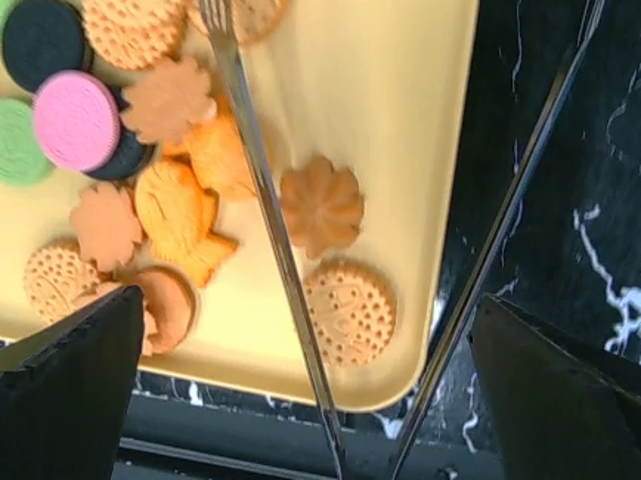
What's the depth of the yellow tray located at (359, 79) in this frame, in inches?
9.9 inches
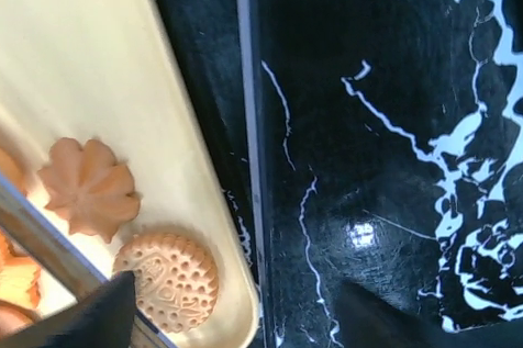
What's the depth of the yellow tray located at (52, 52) in this frame, in inches?
6.4 inches
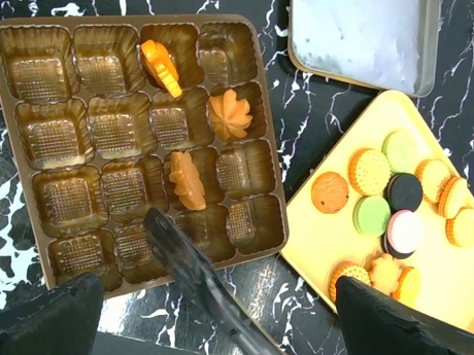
What's the depth of the brown tray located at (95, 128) in this frame, in inches?
11.8 inches
